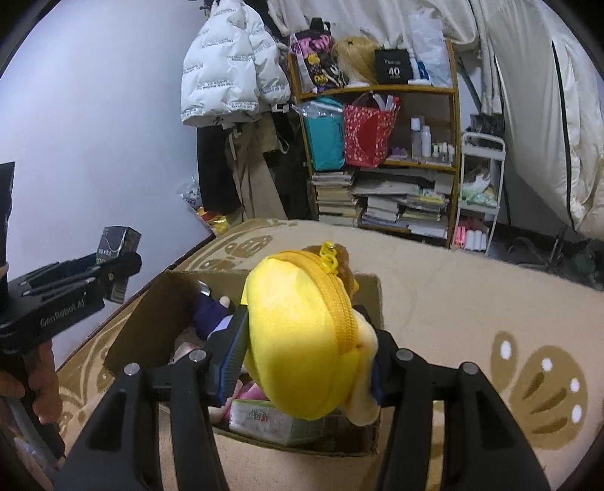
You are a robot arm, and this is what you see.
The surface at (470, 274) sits 0.314 m from the camera.
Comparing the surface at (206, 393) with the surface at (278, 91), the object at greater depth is the surface at (278, 91).
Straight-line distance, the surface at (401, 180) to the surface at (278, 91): 0.671 m.
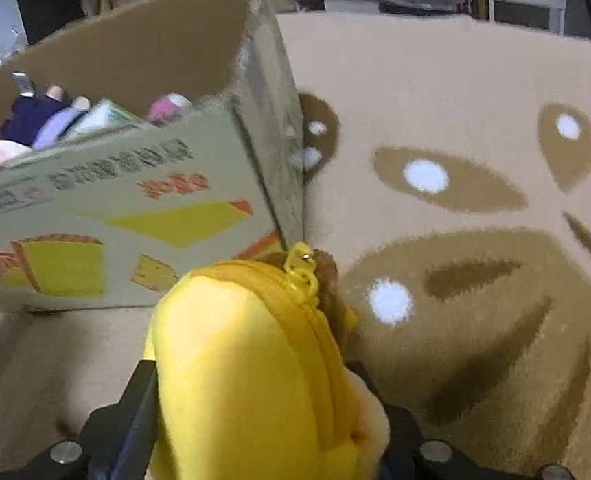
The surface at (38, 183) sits 0.135 m from the camera.
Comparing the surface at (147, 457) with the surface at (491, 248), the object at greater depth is the surface at (491, 248).
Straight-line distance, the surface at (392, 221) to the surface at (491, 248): 0.054 m.
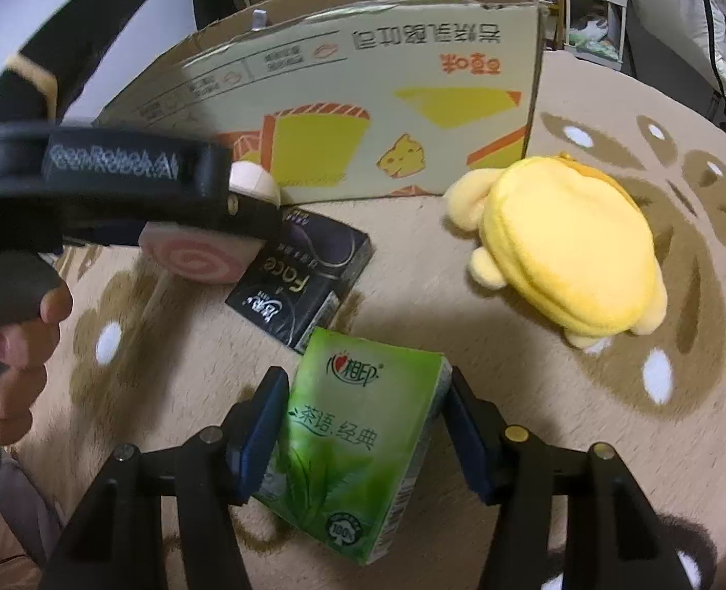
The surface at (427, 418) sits 0.086 m from the camera.
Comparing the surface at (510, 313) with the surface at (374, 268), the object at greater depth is the surface at (374, 268).
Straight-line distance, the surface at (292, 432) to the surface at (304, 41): 0.143 m.
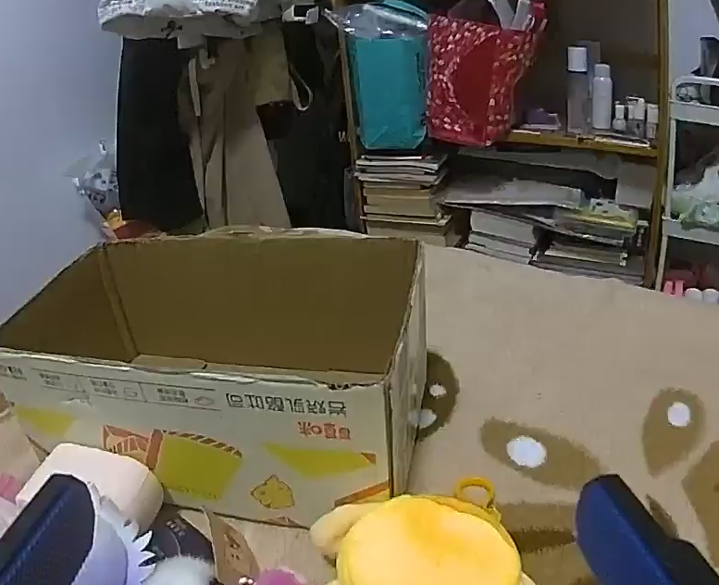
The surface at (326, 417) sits 0.254 m from the camera.
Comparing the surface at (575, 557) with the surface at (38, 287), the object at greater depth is the surface at (38, 287).
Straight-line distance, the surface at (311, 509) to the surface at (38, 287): 1.257 m.
